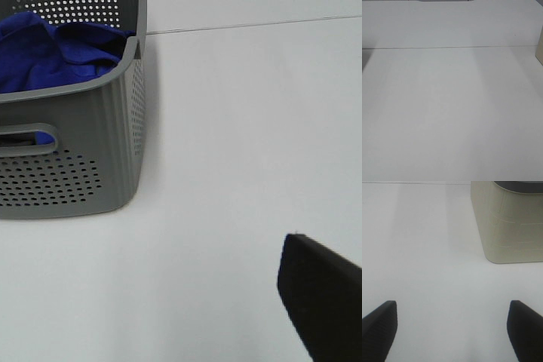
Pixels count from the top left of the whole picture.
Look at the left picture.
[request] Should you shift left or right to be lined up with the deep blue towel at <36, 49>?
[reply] left
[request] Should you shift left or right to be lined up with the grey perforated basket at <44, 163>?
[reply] left
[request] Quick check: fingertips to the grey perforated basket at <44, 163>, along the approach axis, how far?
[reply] 9.2in
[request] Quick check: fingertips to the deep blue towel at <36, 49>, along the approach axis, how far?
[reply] 16.6in
